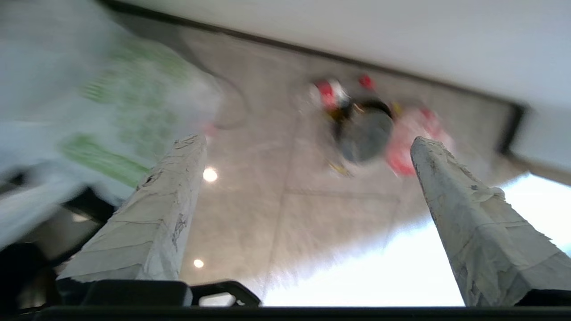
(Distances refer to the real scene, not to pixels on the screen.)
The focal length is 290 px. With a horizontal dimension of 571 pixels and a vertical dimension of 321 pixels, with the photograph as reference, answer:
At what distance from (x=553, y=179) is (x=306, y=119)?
108.6 centimetres

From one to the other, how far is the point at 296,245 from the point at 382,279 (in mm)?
380

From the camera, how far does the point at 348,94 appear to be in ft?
2.46

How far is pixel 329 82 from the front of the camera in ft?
2.36

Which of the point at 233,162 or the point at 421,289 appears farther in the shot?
the point at 421,289

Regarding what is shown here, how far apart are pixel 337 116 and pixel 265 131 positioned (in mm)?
195

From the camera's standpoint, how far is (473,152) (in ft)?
3.12

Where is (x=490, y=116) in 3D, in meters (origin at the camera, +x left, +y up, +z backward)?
(-0.662, 0.147, -0.924)

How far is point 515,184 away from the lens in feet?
3.48

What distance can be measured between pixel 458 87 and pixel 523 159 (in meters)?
0.45

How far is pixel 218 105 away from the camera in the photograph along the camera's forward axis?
0.66 metres

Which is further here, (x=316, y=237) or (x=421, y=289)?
(x=421, y=289)

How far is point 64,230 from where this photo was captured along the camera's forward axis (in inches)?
16.94

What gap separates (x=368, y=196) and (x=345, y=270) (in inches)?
10.42

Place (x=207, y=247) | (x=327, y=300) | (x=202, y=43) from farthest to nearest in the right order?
(x=327, y=300)
(x=207, y=247)
(x=202, y=43)

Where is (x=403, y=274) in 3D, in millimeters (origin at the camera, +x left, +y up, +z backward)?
(-417, -404, -1025)

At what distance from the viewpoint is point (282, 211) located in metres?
0.80

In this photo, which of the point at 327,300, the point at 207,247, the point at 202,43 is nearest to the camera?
the point at 202,43

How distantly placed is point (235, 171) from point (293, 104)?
222 mm

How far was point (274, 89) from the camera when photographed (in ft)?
2.27

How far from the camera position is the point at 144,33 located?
0.58m

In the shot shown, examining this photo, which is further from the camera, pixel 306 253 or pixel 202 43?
pixel 306 253

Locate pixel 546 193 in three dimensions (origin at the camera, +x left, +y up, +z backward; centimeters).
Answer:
(-102.9, -12.8, -112.8)
